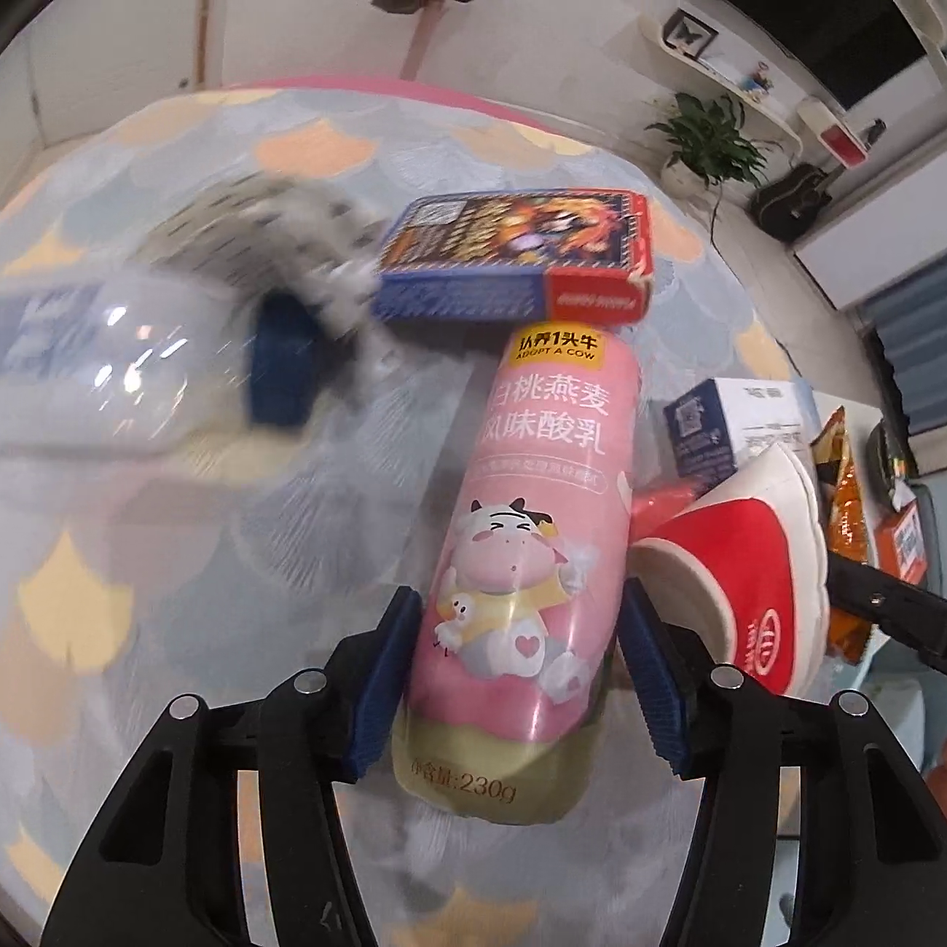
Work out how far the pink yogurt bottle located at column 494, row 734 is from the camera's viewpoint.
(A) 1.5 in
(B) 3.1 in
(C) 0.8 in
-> B
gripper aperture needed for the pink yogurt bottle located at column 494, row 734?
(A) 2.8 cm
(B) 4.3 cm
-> B
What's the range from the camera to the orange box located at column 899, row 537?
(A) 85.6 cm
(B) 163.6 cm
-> A
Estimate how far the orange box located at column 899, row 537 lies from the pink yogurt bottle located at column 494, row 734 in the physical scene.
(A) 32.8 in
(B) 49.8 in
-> B
